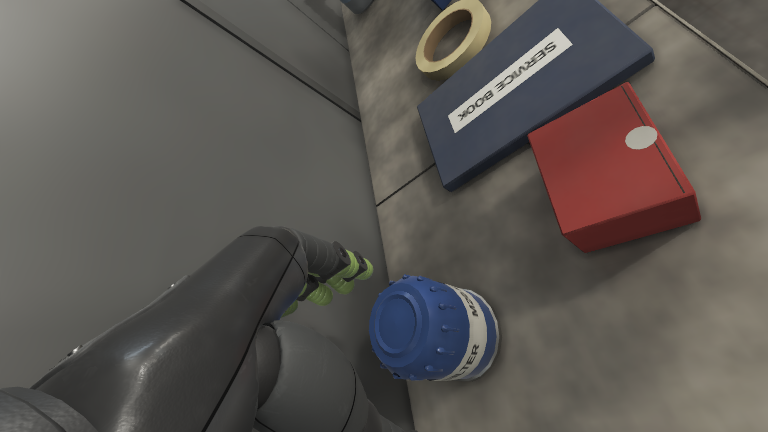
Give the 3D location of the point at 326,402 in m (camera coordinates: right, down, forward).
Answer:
(-0.016, 0.053, 0.093)

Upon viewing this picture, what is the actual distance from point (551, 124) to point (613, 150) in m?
0.05

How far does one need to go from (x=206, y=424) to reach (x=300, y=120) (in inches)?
15.91

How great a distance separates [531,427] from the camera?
239 millimetres

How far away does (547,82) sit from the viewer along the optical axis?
302mm

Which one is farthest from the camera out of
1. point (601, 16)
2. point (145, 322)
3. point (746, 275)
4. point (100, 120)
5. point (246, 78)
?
point (246, 78)

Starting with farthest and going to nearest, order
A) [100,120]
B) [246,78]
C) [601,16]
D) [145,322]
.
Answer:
1. [246,78]
2. [601,16]
3. [100,120]
4. [145,322]

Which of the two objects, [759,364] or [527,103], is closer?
[759,364]

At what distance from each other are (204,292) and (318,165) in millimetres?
329

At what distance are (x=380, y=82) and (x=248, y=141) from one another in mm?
283

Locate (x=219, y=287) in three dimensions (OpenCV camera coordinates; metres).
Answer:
(-0.046, 0.020, 0.092)

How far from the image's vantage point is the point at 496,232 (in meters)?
0.31

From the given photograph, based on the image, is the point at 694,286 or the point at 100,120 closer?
the point at 694,286

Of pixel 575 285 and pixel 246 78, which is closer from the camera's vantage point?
pixel 575 285

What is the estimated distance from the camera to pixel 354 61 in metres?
0.64

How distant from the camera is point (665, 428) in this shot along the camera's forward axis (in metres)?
0.19

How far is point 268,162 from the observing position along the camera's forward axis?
1.131ft

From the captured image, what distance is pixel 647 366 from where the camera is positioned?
206 millimetres

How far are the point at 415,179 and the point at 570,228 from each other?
0.22 m

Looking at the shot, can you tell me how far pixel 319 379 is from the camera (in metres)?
0.09

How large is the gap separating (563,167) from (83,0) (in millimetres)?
415

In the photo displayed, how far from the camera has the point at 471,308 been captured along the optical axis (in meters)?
0.26

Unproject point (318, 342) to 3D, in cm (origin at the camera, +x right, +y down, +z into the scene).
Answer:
(-2.0, 3.8, 9.8)
